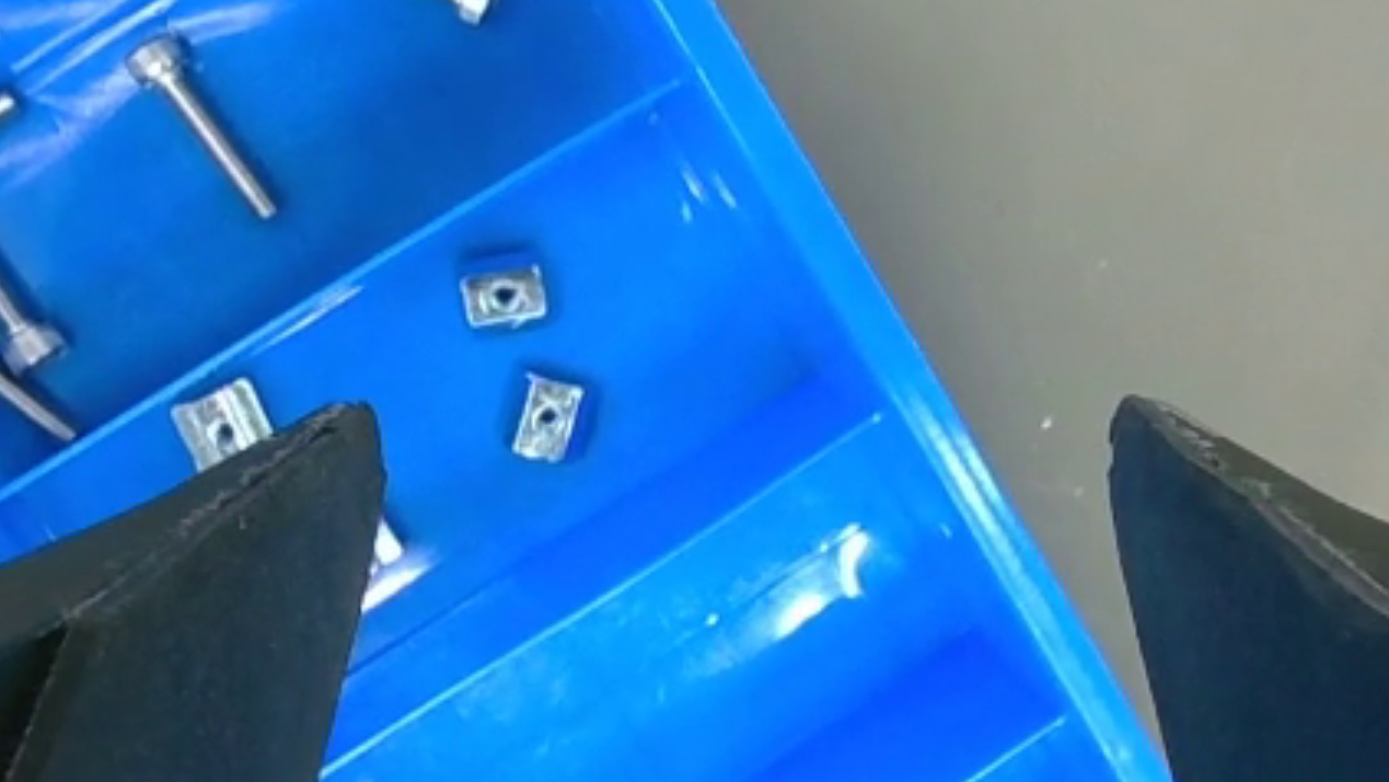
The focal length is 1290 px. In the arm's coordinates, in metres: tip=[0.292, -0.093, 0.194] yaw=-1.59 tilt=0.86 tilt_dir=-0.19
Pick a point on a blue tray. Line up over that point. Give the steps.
Blue tray: pixel (733, 744)
Where the gripper would land: (614, 327)
Offset right in the picture ≈ 0.030 m
Offset up in the picture ≈ -0.109 m
Picture right, in the arm's axes = (cos(yaw), sin(yaw)) = (cos(-1.59), sin(-1.59)) = (-0.019, -1.000)
Picture up, in the arm's axes = (-sin(yaw), cos(yaw)) = (1.000, -0.019)
Move = offset right * picture right + offset up * picture up = 0.030 * (-0.019, -1.000) + (-0.109) * (1.000, -0.019) = (-0.110, -0.028) m
Goal = tip + move = (0.292, -0.093) + (-0.110, -0.028) = (0.182, -0.121) m
Length of the move = sqrt((-0.110)^2 + (-0.028)^2) = 0.114 m
Already lined up (within 0.02 m)? 0.114 >= 0.02, so no
